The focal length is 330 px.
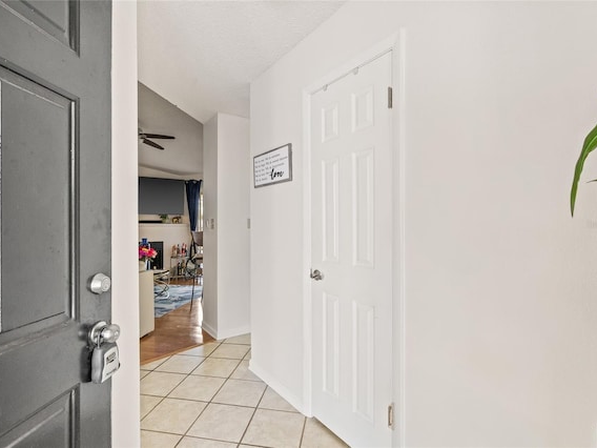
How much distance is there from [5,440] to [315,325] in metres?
1.63

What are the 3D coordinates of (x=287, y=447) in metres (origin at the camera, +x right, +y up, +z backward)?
(-0.06, -1.24, -1.81)

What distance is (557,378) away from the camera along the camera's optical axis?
1.01m

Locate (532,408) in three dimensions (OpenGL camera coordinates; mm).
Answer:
(747, -591, -1070)

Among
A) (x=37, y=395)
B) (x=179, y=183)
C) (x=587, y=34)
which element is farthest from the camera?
(x=179, y=183)

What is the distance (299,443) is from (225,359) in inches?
53.9

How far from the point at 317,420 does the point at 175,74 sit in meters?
2.77

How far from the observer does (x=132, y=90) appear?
1.20 meters

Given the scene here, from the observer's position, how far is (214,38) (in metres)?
2.14

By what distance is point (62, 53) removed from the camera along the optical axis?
0.75 m

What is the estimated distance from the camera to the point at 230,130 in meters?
3.68

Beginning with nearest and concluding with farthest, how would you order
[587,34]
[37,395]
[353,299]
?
1. [37,395]
2. [587,34]
3. [353,299]

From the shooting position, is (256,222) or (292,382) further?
(256,222)

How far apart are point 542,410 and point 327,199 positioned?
1.32 m

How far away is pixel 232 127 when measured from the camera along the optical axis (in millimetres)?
3695

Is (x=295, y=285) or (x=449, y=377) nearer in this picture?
(x=449, y=377)

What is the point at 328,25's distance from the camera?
1.95 meters

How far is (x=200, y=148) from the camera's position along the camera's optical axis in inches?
237

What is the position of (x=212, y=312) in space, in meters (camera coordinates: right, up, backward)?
(-0.98, -1.01, -3.68)

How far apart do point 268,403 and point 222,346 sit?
1229 mm

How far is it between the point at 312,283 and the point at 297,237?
329 mm

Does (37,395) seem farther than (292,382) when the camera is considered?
No

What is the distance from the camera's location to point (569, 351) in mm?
990
